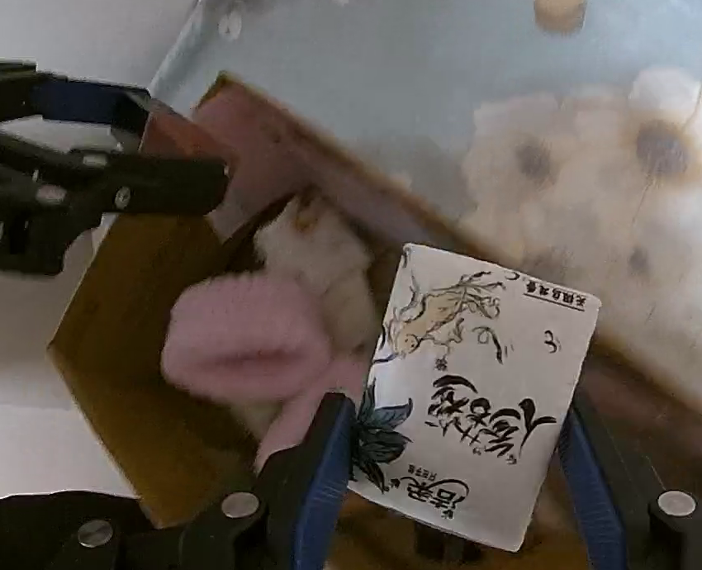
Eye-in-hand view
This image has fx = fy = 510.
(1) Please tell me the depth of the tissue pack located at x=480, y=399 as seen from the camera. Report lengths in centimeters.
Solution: Looks like 10.6 centimeters.
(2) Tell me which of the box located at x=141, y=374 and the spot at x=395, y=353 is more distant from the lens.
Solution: I think the box located at x=141, y=374.
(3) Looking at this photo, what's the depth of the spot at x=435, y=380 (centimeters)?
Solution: Looks like 11.0 centimeters.
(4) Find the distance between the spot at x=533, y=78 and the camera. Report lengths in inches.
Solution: The depth is 10.7 inches.
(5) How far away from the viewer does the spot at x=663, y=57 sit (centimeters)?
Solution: Its depth is about 24.2 centimeters.
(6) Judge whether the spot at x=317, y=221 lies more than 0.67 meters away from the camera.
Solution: nope
